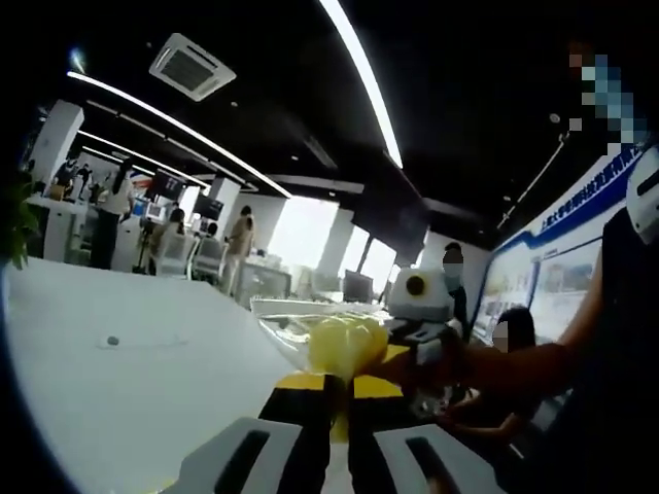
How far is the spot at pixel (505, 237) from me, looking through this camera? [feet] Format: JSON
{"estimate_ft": 9}
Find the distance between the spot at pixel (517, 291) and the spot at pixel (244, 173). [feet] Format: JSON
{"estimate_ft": 19}
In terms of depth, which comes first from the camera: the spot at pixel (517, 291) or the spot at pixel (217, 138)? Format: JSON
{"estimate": "spot at pixel (517, 291)"}
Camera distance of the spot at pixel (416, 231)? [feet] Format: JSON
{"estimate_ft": 4}
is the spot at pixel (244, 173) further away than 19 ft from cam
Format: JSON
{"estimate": false}
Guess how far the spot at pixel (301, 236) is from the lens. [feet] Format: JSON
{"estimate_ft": 16}
